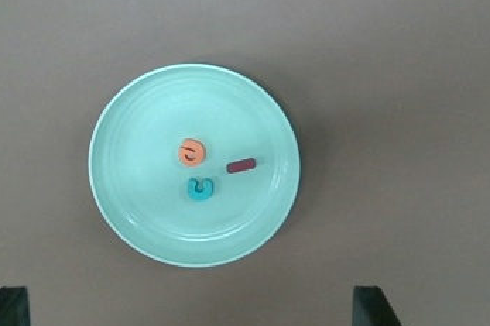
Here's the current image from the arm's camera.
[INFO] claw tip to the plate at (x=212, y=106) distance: 0.361 metres
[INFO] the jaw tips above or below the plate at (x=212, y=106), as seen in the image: below
